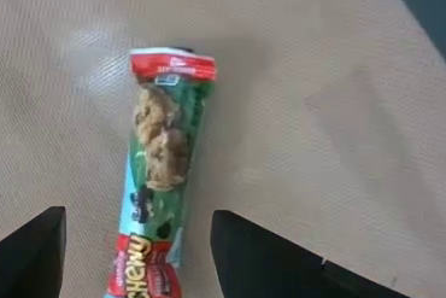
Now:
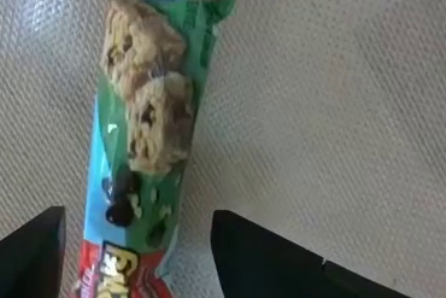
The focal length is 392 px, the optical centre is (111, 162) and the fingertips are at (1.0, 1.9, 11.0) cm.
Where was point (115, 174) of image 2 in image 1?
[138, 190]
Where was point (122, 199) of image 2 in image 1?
[141, 206]
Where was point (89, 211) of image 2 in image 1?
[123, 213]
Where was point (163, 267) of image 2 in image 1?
[172, 256]
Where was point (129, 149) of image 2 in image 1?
[147, 175]
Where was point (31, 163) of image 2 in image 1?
[92, 185]
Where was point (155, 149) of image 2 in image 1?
[162, 175]
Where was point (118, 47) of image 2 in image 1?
[142, 113]
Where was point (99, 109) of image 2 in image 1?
[130, 150]
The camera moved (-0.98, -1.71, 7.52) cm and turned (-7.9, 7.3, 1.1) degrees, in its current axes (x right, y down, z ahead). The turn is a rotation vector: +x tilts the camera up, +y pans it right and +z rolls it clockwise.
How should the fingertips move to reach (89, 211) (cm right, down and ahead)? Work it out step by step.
Match in image 1: (123, 213)
Lens distortion: small
Without the rotation = (123, 213) rotated by (7.9, -7.3, -1.1) degrees = (73, 159)
Shift in y = 159 - 211 = -52 px
Pixels from centre = 159 - 162 = -3 px
Depth = (focal length * move down - pixels from centre * move ahead) / shift = (392 * (-1.71) - (-3) * 7.52) / (-52) = (-670.32 - (-22.56)) / (-52) = -647.76 / (-52) = 12.5 cm
Right of the camera = (x - centre x) * depth / focal length = (89 - 111) * 12.5 / 392 = -0.7 cm
Down from the camera = (y - centre y) * depth / focal length = (211 - 162) * 12.5 / 392 = 1.6 cm
Offset = (right, down, depth) - fingertips = (-0.7, 1.6, 12.5) - (1.0, 1.9, 11.0) = (-1.7, -0.3, 1.5) cm
If I closed now, would that point be between the fingertips? maybe
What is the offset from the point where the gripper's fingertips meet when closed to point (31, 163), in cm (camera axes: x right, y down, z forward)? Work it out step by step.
Match in image 1: (92, 185)
Lens distortion: small
Without the rotation = (92, 185) rotated by (7.9, -7.3, -1.1) degrees = (41, 132)
Shift in y = 132 - 163 = -31 px
Pixels from centre = 132 - 162 = -30 px
Depth = (focal length * move down - pixels from centre * move ahead) / shift = (392 * (-1.71) - (-30) * 7.52) / (-31) = (-670.32 - (-225.6)) / (-31) = -444.72 / (-31) = 14.3 cm
Right of the camera = (x - centre x) * depth / focal length = (31 - 111) * 14.3 / 392 = -2.9 cm
Down from the camera = (y - centre y) * depth / focal length = (163 - 162) * 14.3 / 392 = 0.0 cm
Offset = (right, down, depth) - fingertips = (-2.9, 0.0, 14.3) - (1.0, 1.9, 11.0) = (-3.9, -1.9, 3.3) cm
If I closed now, would that point be between the fingertips? no
